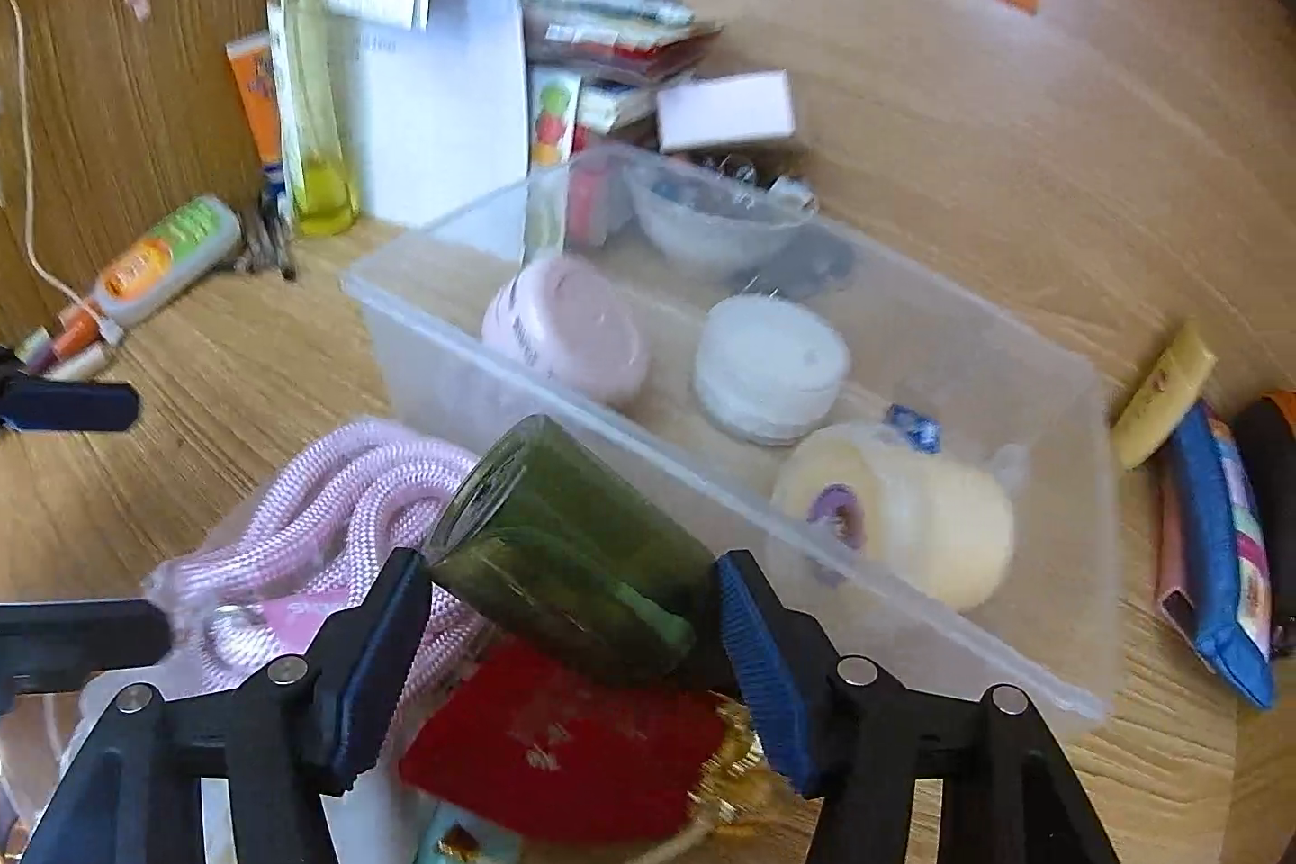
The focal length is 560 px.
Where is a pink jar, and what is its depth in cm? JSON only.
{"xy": [567, 328], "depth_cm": 18.6}
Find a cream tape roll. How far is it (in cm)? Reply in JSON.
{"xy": [901, 514], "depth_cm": 11.8}
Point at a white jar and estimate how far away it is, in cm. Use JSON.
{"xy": [771, 357], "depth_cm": 21.2}
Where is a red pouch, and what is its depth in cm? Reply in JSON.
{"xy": [560, 742], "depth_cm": 11.4}
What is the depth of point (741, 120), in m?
0.24
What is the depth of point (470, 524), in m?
0.10
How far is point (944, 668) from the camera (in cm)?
10.1
